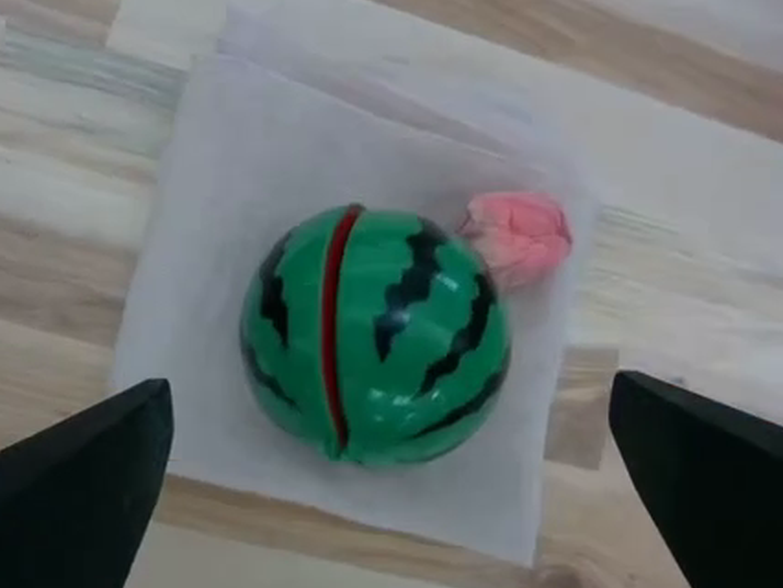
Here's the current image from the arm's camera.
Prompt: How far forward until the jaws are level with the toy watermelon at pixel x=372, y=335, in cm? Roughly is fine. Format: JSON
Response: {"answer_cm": 1}

